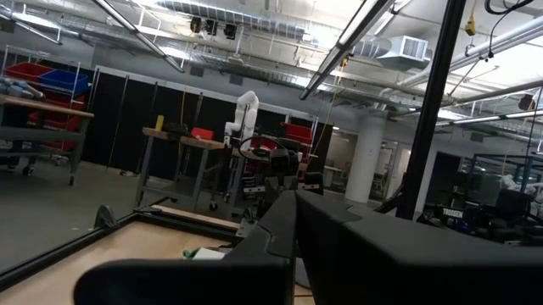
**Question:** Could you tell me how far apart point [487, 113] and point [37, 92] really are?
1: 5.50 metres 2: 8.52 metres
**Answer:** 1: 5.50 metres

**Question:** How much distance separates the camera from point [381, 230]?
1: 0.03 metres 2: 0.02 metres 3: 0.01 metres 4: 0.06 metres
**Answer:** 4: 0.06 metres

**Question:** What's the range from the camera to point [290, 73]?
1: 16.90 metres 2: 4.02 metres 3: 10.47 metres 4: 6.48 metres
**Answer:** 2: 4.02 metres

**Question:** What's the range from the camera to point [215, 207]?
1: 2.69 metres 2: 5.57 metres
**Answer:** 1: 2.69 metres

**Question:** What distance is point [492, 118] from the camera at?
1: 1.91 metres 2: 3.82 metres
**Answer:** 2: 3.82 metres

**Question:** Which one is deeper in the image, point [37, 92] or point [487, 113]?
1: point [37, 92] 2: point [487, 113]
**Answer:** 2: point [487, 113]

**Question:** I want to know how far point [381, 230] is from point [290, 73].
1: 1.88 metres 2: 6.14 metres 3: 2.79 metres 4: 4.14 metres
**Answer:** 4: 4.14 metres

